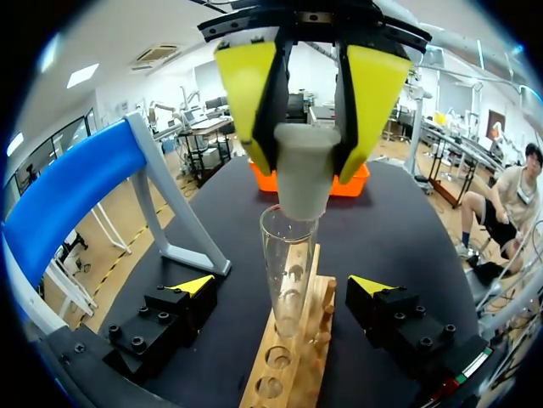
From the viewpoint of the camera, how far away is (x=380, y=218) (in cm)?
36.0

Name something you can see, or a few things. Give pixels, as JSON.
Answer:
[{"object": "glass test tube", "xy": [288, 254]}, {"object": "blue-topped stand", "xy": [77, 195]}]

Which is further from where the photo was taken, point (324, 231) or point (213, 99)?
point (213, 99)

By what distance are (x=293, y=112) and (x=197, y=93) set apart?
181.8 cm

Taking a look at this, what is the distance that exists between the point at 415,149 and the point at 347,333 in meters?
2.435

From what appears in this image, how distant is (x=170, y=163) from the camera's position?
124.11 inches

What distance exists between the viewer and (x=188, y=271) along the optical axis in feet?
0.929

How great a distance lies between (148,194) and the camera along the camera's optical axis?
223mm

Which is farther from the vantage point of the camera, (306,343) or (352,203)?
(352,203)

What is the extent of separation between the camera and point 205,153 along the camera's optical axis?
230.8cm

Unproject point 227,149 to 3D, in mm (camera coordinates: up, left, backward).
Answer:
(915, 759, -2413)

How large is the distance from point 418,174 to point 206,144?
3.249 metres

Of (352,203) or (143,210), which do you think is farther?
(352,203)

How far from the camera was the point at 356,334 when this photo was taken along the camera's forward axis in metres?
0.184

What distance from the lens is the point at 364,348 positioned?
0.166 metres

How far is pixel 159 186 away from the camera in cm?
18.3

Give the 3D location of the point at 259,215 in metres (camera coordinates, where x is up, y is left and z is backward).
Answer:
(-0.006, 0.047, -0.396)

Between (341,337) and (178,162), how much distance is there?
373.8cm
